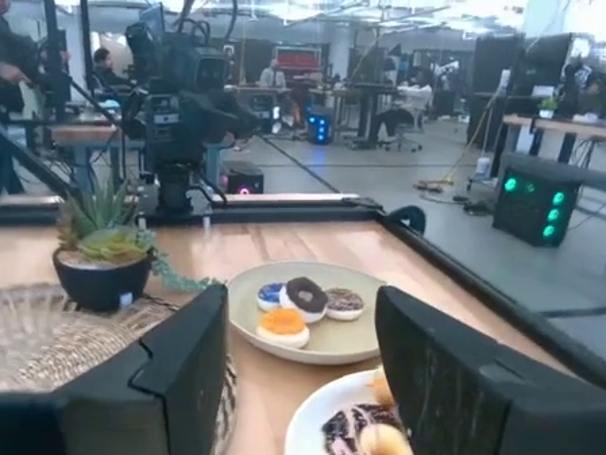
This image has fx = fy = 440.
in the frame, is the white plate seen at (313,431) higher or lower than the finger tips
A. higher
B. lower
B
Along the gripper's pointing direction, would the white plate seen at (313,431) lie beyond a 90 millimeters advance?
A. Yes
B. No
A
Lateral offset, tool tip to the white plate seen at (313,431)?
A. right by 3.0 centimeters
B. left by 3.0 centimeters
A
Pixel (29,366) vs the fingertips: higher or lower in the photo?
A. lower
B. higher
A
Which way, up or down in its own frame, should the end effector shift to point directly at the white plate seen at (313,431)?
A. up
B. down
B
